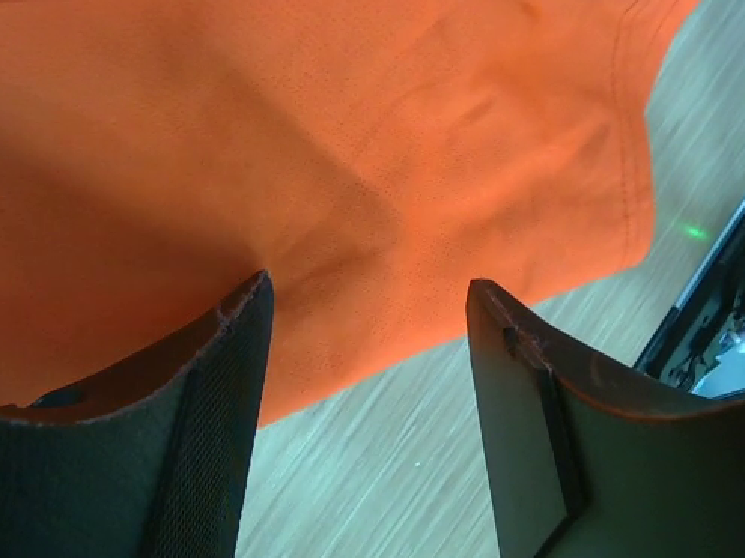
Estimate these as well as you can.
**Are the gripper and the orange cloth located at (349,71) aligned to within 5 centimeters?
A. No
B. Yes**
B

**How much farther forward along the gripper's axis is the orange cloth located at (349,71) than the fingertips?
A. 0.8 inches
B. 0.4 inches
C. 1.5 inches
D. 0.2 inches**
C

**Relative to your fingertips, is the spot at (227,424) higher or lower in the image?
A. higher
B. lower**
B

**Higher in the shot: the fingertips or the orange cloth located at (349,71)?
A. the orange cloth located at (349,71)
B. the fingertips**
A

